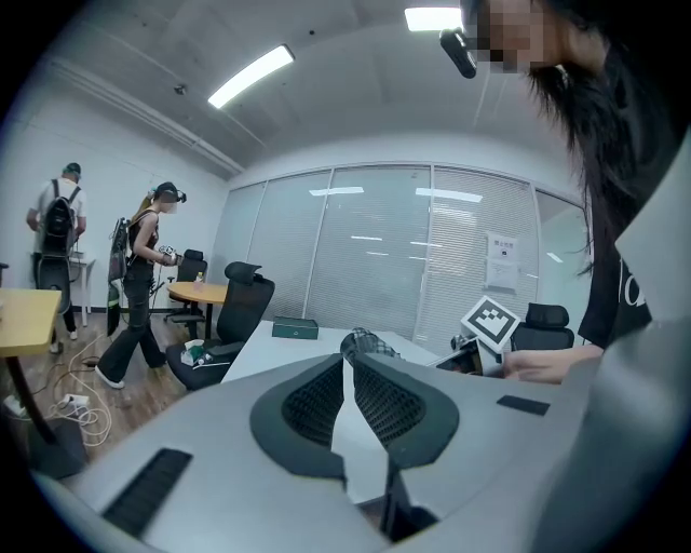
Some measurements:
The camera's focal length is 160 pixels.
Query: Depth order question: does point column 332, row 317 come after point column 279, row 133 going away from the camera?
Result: No
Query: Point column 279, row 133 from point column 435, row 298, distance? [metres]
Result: 3.29m
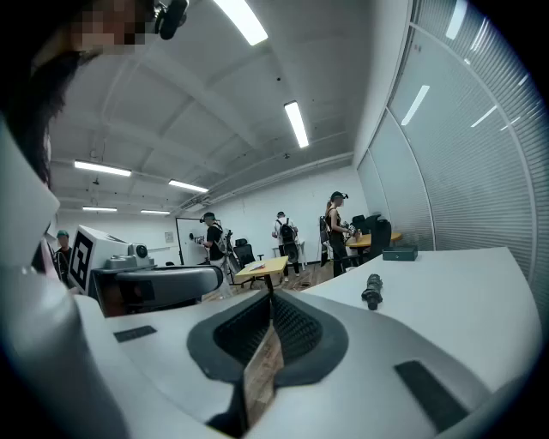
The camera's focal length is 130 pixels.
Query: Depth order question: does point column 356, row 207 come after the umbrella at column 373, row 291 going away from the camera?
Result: Yes
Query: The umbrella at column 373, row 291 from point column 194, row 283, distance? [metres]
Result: 0.59m
